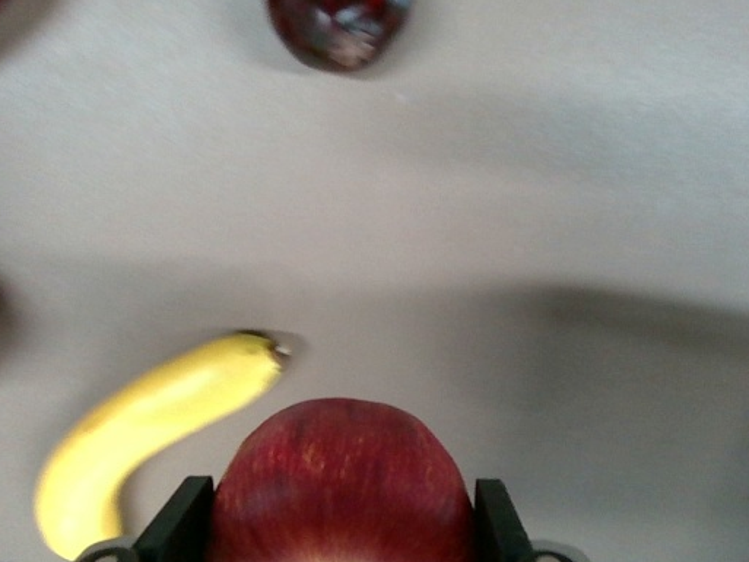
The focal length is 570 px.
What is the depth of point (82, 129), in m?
0.272
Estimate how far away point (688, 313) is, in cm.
32.4
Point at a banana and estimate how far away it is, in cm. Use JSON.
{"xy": [148, 429], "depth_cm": 28.8}
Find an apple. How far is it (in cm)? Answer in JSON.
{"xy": [339, 524], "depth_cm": 12.0}
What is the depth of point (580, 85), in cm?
27.9
